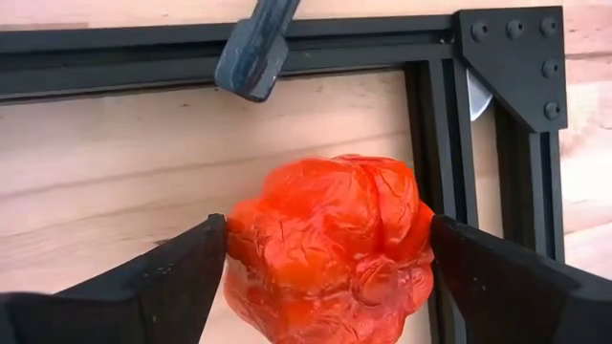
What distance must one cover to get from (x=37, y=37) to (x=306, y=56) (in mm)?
103

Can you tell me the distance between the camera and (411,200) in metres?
0.11

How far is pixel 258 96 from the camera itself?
0.401 ft

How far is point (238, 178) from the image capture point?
0.15 metres

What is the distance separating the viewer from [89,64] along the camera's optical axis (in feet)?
0.40

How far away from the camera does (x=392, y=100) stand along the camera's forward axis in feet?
0.55

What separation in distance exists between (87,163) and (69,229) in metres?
0.03

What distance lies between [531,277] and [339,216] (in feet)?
0.16

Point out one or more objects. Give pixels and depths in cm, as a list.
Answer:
- crinkled red pepper [330,245]: 9.6 cm
- clamp [256,49]: 11.9 cm

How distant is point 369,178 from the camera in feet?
0.34

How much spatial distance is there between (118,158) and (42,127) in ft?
0.10

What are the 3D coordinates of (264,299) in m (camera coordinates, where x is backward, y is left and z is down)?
(-0.098, 0.012, 0.039)

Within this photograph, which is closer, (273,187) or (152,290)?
(152,290)

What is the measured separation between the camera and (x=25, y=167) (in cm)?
12.8

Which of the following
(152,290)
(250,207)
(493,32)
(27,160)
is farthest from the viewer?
(493,32)

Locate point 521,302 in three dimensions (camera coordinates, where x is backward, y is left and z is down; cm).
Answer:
(-6.9, -4.9, 2.8)

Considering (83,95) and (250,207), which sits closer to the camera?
(250,207)

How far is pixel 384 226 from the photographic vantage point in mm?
101
